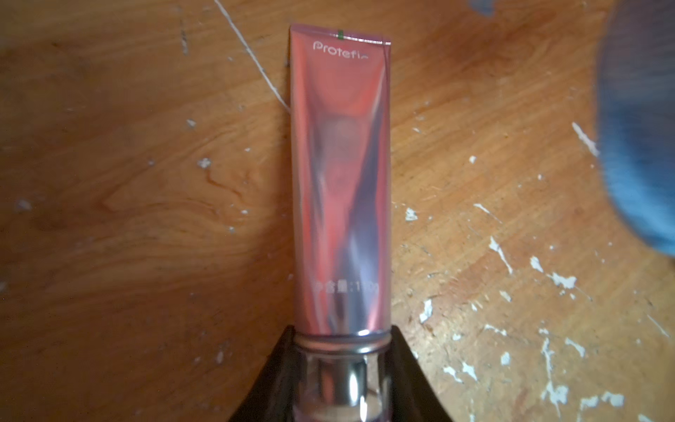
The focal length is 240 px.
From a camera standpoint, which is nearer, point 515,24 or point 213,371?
point 213,371

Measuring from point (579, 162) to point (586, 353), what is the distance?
0.11 metres

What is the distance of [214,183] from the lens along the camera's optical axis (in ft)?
0.34

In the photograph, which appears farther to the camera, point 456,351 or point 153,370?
point 456,351

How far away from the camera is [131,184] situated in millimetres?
96

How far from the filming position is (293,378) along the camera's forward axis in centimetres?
7.2

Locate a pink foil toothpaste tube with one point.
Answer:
(340, 175)

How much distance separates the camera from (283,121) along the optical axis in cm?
11.3

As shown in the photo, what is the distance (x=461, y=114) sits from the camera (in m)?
0.14

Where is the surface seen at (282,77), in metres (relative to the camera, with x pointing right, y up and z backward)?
(-0.028, 0.059, -0.116)

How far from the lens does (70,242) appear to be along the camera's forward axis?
89 mm

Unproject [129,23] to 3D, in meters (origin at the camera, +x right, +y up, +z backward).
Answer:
(-0.093, 0.076, -0.104)

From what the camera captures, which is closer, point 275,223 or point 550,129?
point 275,223

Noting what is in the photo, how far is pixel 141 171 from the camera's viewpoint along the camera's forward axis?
0.319 ft

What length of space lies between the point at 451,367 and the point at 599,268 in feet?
0.37

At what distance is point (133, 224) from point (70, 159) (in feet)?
0.11

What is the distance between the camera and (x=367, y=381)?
0.232 ft

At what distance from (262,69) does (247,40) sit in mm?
16

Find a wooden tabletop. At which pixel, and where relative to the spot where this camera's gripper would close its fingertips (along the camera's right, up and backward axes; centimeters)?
(128, 237), offset (-8.3, 3.9, 0.2)
